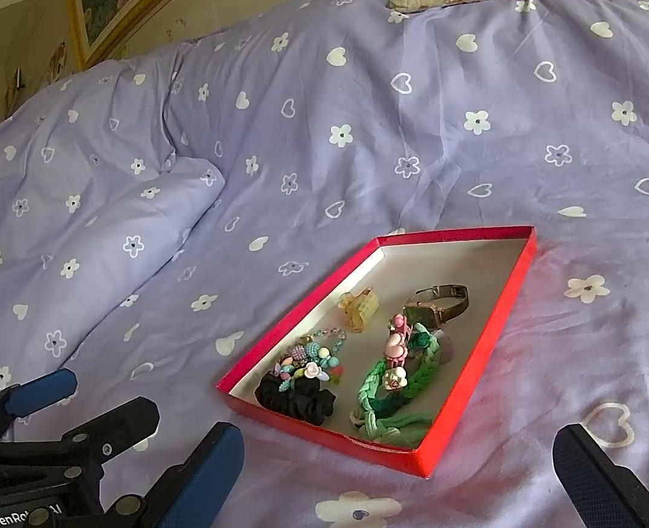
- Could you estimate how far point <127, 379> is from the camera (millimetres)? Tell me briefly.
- The estimated depth of point <127, 379> from the camera is 418 mm.
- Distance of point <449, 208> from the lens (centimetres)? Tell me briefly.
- The distance between the lens and point <449, 208> is 50.0 cm.
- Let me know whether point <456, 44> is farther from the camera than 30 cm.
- yep
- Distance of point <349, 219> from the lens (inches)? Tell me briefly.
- Point <349, 219> lies at roughly 23.2 in from the camera.
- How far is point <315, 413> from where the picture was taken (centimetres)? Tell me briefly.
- The depth of point <315, 413> is 24.5 cm.
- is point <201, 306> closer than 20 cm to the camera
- nope
